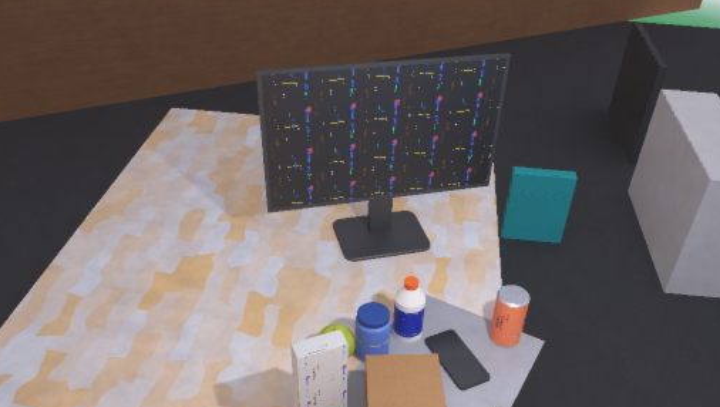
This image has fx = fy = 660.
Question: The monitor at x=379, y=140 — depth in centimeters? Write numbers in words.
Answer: One hundred fifty centimetres

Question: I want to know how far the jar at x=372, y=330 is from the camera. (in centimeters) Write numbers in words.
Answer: One hundred twenty-five centimetres

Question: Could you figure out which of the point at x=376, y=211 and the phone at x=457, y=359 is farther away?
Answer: The point at x=376, y=211

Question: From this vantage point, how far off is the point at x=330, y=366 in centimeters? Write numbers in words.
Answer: One hundred thirteen centimetres

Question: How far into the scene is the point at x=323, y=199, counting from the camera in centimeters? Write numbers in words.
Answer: One hundred fifty-five centimetres

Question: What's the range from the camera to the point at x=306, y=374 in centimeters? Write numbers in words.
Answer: One hundred eleven centimetres

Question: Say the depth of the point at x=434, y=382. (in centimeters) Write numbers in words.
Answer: One hundred seventeen centimetres

